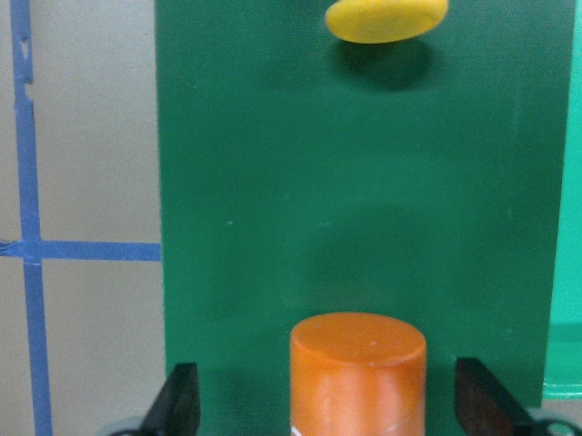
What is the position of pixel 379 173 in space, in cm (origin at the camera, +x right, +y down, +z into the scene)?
(3.2, -1.7, 15.5)

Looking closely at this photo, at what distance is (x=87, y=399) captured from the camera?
24.0 centimetres

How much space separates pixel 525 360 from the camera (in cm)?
16.2

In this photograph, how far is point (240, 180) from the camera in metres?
0.155

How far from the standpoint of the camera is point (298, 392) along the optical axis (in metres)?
0.134

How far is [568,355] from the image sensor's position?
0.229m

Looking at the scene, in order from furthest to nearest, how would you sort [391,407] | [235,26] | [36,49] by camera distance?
1. [36,49]
2. [235,26]
3. [391,407]

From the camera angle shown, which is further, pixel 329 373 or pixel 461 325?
pixel 461 325

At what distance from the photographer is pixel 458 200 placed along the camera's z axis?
0.156 meters

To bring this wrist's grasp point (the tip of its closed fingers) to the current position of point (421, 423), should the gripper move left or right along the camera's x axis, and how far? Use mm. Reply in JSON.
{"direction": "right", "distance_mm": 29}

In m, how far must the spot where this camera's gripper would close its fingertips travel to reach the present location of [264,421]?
0.033

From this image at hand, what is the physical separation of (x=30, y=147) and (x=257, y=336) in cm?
16.3

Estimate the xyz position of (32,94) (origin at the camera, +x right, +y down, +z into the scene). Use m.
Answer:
(-0.137, -0.065, 0.221)

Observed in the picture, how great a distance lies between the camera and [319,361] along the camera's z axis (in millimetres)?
127

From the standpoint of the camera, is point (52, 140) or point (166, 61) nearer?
point (166, 61)

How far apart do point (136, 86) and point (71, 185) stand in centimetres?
6.4

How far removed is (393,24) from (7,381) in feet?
0.885

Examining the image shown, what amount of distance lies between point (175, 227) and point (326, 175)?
0.059 m

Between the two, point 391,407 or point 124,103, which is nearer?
point 391,407

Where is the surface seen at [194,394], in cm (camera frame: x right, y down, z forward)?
(-3.2, 5.8, 13.9)

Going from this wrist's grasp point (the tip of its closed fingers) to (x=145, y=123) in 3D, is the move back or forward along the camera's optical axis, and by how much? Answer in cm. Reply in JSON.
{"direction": "forward", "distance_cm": 6.3}

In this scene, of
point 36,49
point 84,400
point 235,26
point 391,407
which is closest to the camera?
point 391,407

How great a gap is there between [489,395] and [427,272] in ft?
0.165

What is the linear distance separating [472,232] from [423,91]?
0.181 ft

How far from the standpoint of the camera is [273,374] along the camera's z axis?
0.163 m

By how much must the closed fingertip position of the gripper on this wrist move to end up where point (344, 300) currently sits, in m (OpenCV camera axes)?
(0.008, -0.026, 0.000)

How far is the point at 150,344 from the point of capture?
23.7cm
